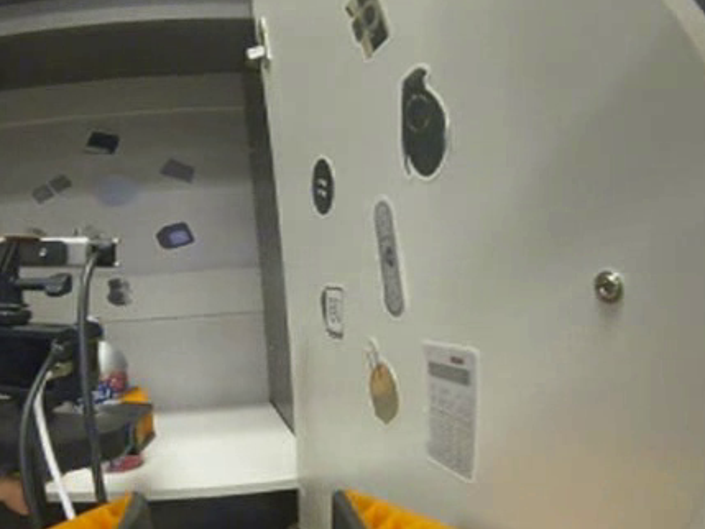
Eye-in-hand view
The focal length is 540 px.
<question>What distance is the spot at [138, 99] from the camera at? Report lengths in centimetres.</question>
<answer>68.1 centimetres</answer>
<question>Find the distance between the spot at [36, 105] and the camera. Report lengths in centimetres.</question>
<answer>60.6 centimetres</answer>
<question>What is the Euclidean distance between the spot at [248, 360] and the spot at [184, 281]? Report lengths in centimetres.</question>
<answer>16.8 centimetres</answer>
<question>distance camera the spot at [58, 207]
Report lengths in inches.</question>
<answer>24.4 inches</answer>
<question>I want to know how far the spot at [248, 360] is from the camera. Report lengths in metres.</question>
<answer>0.762 metres</answer>
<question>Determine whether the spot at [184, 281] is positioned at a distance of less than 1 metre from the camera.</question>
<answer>yes</answer>
